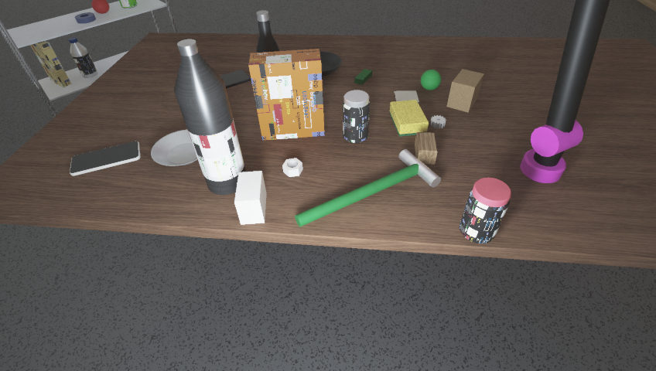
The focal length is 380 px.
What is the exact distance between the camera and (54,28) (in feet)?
4.868

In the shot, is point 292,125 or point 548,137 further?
point 292,125

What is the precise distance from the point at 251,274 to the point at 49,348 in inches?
26.75

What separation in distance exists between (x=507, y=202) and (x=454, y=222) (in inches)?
5.01

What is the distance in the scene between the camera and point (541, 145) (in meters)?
0.759

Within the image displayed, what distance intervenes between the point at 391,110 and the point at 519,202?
0.392 m

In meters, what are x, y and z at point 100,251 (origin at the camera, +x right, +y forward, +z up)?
(-0.909, 1.508, -0.265)

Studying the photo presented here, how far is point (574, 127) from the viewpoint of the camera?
73.7 cm

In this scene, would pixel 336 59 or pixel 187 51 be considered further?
pixel 336 59

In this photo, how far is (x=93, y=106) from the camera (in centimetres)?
108.2

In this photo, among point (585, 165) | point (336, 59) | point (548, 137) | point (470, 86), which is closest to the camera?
point (548, 137)

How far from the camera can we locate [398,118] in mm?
929

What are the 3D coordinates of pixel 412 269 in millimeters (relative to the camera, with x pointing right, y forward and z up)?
(315, 1403, -313)

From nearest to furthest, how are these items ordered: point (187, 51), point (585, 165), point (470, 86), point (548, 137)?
point (187, 51) < point (548, 137) < point (585, 165) < point (470, 86)

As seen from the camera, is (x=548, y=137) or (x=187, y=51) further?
(x=548, y=137)

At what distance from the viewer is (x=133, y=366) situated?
1.178 m

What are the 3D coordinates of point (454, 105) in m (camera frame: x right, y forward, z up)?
(0.338, 1.007, 0.214)

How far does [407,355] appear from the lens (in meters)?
1.178

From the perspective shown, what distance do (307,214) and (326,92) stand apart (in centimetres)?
50.0

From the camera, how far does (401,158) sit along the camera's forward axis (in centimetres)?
84.9

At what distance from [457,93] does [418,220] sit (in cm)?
42.7

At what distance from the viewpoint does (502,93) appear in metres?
1.061

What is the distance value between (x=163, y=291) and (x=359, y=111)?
1.009 metres
